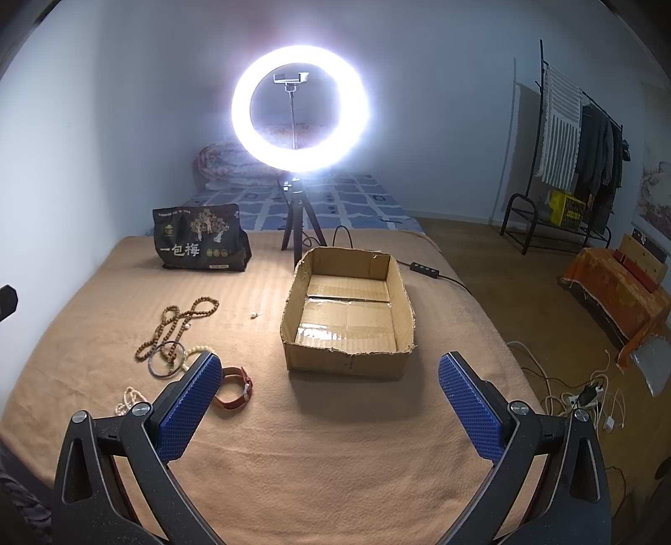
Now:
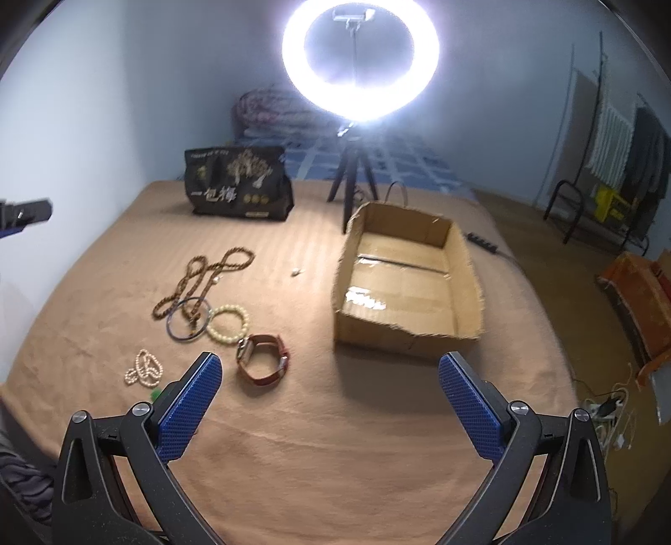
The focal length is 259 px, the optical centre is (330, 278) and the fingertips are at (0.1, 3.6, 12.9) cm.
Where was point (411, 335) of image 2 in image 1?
[347, 355]
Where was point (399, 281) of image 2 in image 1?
[345, 314]
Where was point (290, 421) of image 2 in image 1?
[256, 436]
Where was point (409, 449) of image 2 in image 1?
[363, 452]
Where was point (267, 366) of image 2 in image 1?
[234, 393]
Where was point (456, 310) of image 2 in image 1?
[395, 332]
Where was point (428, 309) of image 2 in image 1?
[371, 335]
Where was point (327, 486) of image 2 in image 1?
[294, 489]
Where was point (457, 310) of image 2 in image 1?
[396, 333]
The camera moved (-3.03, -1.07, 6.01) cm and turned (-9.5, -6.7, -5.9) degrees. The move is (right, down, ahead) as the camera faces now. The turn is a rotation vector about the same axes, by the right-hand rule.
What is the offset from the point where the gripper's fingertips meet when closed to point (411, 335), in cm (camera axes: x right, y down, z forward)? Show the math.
Match in image 1: (347, 355)
Lens distortion: too large to triangulate
Depth ≈ 23.6 cm
Right of the camera ≈ 7.8 cm
Down from the camera ≈ 5.4 cm
Offset = (right, down, depth) − fingertips = (7.8, 5.4, 23.6) − (0.1, 3.6, 12.9) = (7.7, 1.8, 10.7) cm
Would the fingertips close on that exact spot? no
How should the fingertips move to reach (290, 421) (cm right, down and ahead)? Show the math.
Match in image 1: (256, 436)
Lens distortion: too large to triangulate
Depth ≈ 22.7 cm
Right of the camera ≈ -4.0 cm
Down from the camera ≈ 14.2 cm
Offset = (right, down, depth) − fingertips = (-4.0, 14.2, 22.7) − (0.1, 3.6, 12.9) = (-4.1, 10.6, 9.8) cm
Would the fingertips close on that exact spot? no
